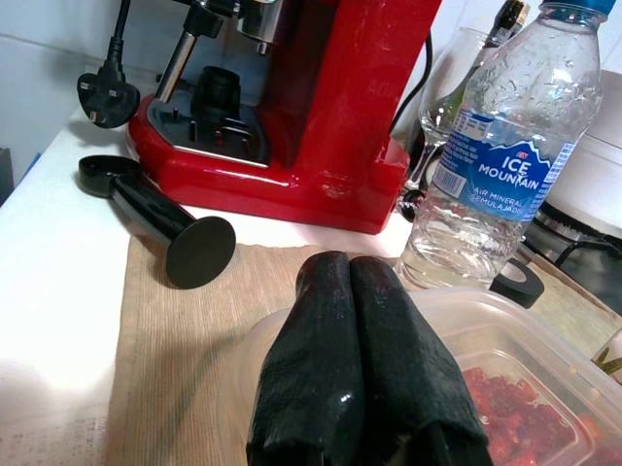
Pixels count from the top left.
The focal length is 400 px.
Guess how far the spot at pixel (235, 120) is from the lens. Give it in millimetres.
=> 413
Depth to the spot at pixel (177, 306), please. Give it in millimetres.
=> 222
For the log: distance between the spot at pixel (177, 306) and the spot at pixel (113, 75)? Give it in millimetres.
=> 212
The spot at pixel (426, 355) or the spot at pixel (117, 40): which one is farther away from the camera?
=> spot at pixel (117, 40)
